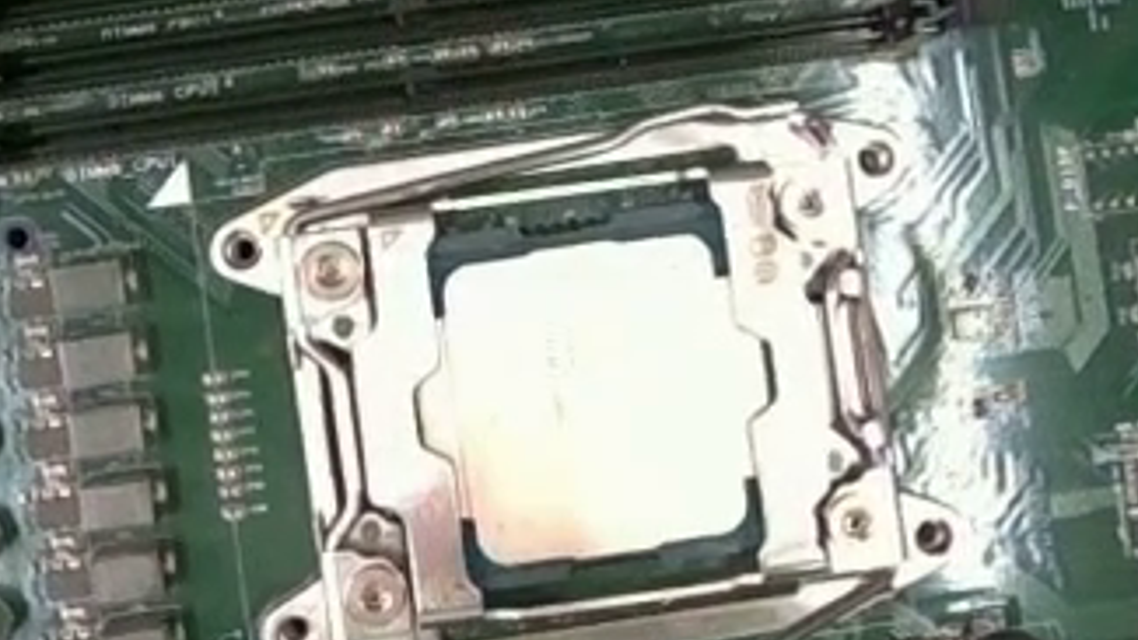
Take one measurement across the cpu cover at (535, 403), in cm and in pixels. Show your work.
Physical span ≈ 8.4 cm
Opposite edges: (304, 433), (884, 358)
Span in the image = √((884 - 304)² + (433 - 358)²) = 585 px
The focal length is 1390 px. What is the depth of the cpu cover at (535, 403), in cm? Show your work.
Distance = focal length × physical span / span in the image = 1390 × 8.4 / 585 = 20.0 cm
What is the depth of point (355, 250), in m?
0.20
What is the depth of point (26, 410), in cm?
19.9
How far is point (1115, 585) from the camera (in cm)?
20.4
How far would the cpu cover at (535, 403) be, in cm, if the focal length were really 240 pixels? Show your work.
Distance = focal length × physical span / span in the image = 240 × 8.4 / 585 = 3.4 cm
